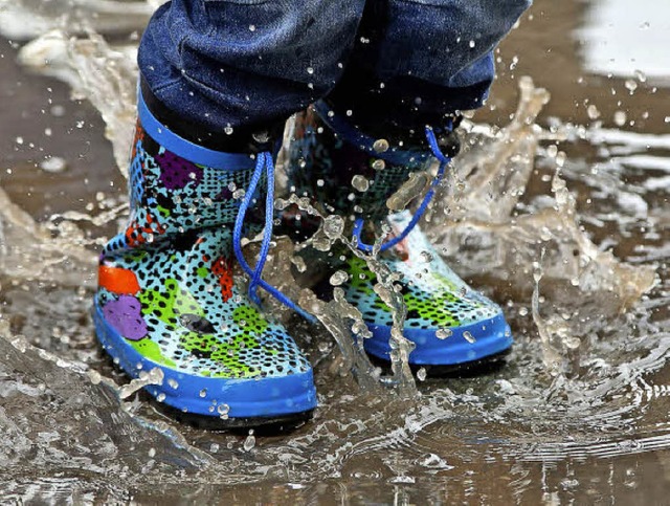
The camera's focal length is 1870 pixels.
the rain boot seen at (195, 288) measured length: 0.24 metres
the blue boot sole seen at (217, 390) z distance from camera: 1.29 metres
